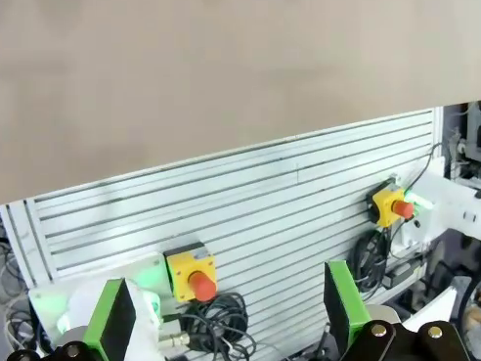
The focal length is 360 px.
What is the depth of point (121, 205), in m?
0.552
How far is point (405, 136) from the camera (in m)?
0.806
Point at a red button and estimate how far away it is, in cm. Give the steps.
Position in the image: (202, 286)
Edge pixels: (190, 275), (212, 298)
Span in pixels = sqrt((212 - 190)^2 + (298 - 275)^2) = 32 px
Actual span: about 5.1 cm
Depth = focal length * actual span / span in pixels = 360 * 5.1 / 32 = 57.4 cm
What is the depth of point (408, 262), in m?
0.936
